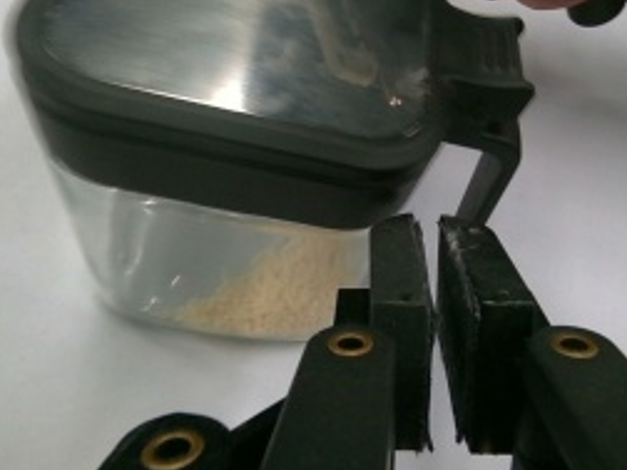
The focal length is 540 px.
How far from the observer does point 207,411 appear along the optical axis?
0.148 meters

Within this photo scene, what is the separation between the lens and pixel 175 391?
0.492 feet

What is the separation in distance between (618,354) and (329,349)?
38 mm

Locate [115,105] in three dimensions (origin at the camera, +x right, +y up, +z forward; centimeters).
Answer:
(-3.0, 2.0, 8.7)

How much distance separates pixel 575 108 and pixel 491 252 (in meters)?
0.190

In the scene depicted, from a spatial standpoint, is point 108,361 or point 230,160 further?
point 108,361

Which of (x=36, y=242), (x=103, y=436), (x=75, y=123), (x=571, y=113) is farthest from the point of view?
(x=571, y=113)

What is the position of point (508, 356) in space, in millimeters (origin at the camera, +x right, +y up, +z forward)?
(29, -18, 77)

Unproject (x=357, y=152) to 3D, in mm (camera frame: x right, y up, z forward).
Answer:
(8, 14, 91)

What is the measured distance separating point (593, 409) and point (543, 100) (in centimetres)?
21.5

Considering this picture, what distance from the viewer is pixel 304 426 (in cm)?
5.9

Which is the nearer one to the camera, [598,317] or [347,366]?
[347,366]

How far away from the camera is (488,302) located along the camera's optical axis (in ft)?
0.247

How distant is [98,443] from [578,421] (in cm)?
12.2

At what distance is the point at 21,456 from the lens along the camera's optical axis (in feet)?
0.448

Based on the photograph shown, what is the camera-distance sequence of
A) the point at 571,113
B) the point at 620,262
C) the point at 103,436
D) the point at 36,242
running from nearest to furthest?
the point at 103,436 → the point at 36,242 → the point at 620,262 → the point at 571,113

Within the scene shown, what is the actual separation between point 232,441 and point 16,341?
4.37 inches

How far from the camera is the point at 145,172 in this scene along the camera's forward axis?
9.5 cm

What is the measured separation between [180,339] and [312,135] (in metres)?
0.090

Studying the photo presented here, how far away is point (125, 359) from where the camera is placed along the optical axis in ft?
0.500

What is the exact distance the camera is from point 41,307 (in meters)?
0.156

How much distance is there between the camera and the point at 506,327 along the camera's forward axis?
0.248 feet

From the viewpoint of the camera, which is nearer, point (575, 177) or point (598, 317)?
point (598, 317)
